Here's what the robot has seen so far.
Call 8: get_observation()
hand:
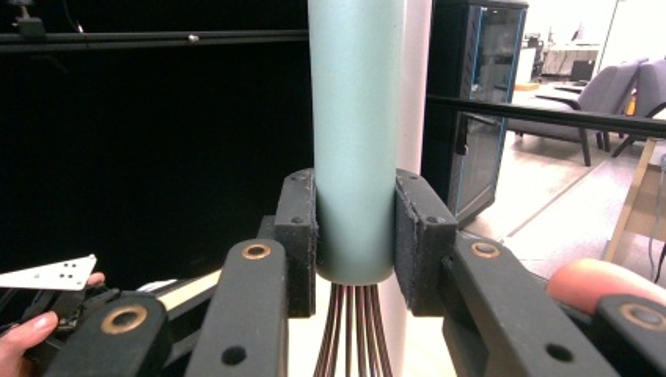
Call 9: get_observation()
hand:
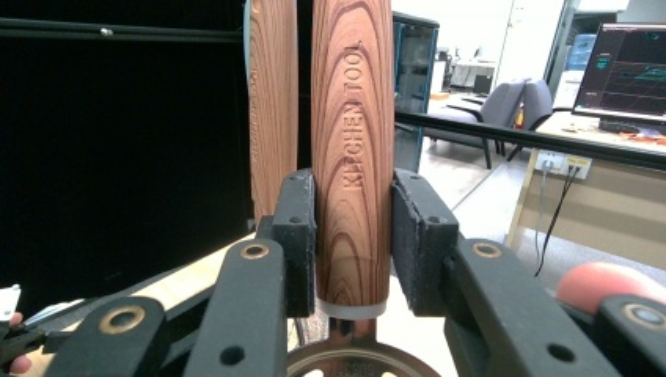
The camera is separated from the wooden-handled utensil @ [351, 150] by 9.2 cm.
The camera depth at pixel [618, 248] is 126.4 cm.
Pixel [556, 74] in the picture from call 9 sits 359.3 cm from the camera.
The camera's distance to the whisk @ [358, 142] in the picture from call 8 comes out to 8.6 cm.
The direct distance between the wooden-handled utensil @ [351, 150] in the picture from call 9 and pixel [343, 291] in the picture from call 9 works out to 3.9 cm.
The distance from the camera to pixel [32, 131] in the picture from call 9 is 86.8 cm.
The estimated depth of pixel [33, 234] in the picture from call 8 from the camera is 92.5 cm.
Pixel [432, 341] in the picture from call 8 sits 43.2 cm from the camera.
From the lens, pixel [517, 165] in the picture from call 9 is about 309.1 cm away.
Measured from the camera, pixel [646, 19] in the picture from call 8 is 310.0 cm away.
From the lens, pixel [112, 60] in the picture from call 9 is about 94.7 cm away.
